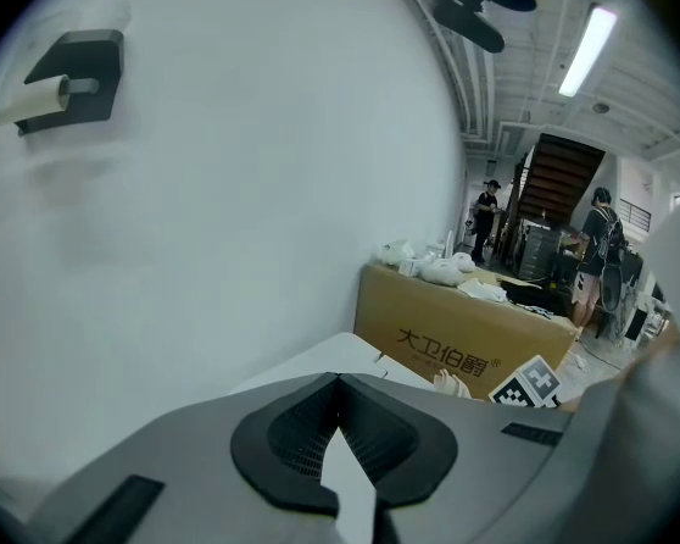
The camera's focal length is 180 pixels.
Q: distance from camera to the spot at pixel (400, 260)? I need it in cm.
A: About 74.4cm from the camera.
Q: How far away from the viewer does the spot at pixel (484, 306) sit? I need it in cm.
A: Estimated at 49.0cm.
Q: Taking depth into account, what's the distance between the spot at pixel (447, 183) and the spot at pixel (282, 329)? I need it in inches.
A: I get 91.6in.
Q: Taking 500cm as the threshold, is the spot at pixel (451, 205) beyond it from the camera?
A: No
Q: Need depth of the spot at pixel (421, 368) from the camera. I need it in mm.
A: About 649mm.
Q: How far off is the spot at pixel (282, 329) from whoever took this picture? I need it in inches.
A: About 20.4in.
